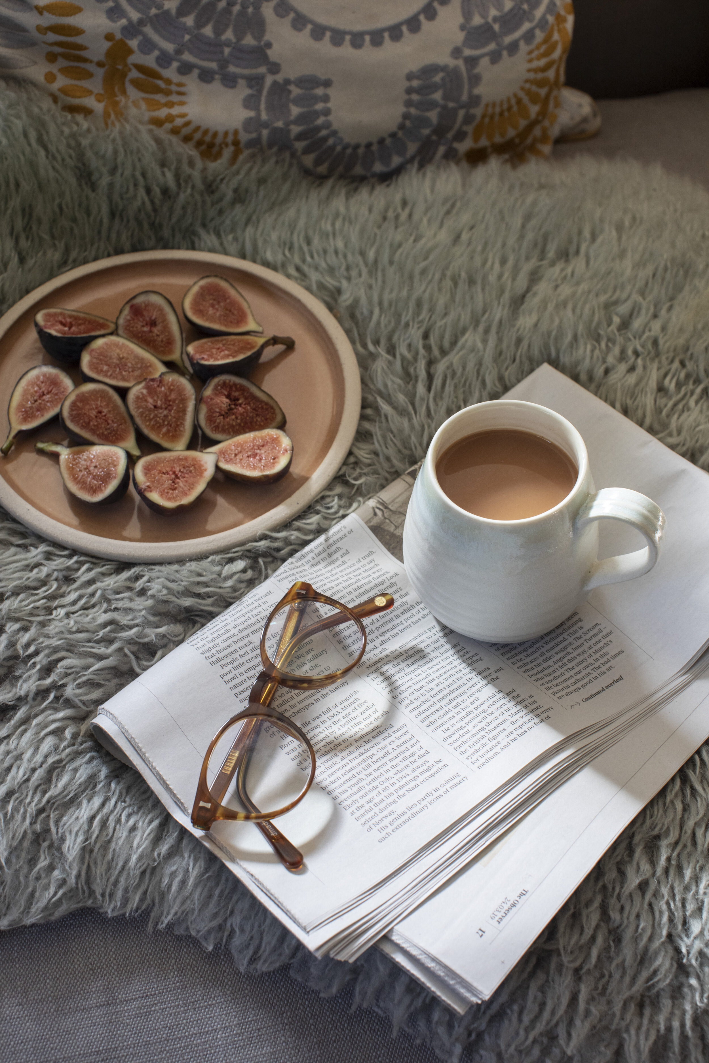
<question>Tell me whether the tortoiseshell eyeglasses is closer to the camera than the fig half with pink flesh at x=230, y=354.</question>
<answer>Yep.</answer>
<question>Please estimate how far the eyeglass lens at x=312, y=640 lies from the eyeglass frame at x=265, y=712. I need it in cm. Tell me briefly.</question>
<answer>Approximately 5.2 centimetres.</answer>
<question>Depth estimate for the eyeglass lens at x=312, y=640, please. I need it in cm. Tell me briefly.</question>
<answer>50.7 centimetres or so.</answer>
<question>Kindly provide the distance between the tortoiseshell eyeglasses at x=270, y=736 and the white ceramic mug at x=519, y=552. I need it in cm. Tell me briefly.</question>
<answer>Close to 14.8 centimetres.</answer>
